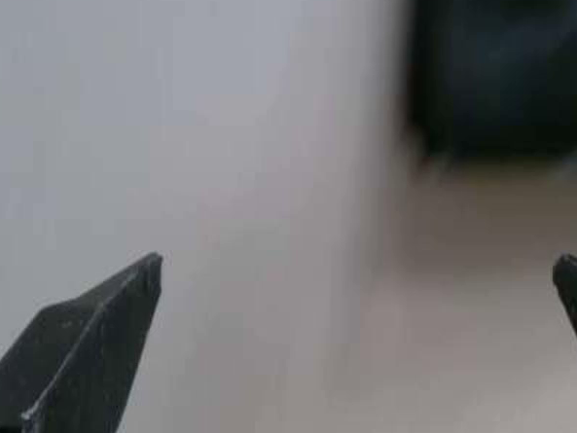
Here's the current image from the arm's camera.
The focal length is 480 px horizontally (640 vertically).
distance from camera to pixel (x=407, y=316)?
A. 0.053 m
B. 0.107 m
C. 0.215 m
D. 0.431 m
D
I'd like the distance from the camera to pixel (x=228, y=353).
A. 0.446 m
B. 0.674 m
A
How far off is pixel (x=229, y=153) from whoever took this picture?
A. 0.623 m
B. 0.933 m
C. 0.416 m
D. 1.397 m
C
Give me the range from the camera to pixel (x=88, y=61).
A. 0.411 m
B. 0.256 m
A
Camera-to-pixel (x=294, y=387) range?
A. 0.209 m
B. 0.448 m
B
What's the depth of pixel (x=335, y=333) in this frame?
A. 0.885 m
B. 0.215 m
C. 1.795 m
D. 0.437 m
D
